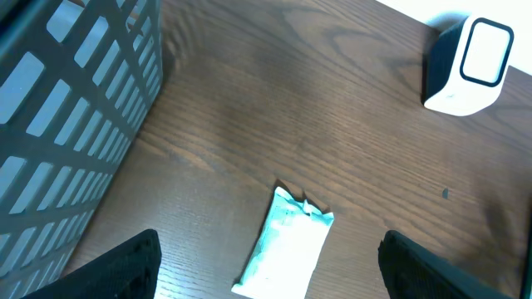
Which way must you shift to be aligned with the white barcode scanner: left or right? Pretty sure it's right.
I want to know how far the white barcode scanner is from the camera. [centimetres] Roughly 36.8 centimetres from the viewpoint.
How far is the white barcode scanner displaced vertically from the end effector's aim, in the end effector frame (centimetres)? Around 3.1 centimetres up, I think.
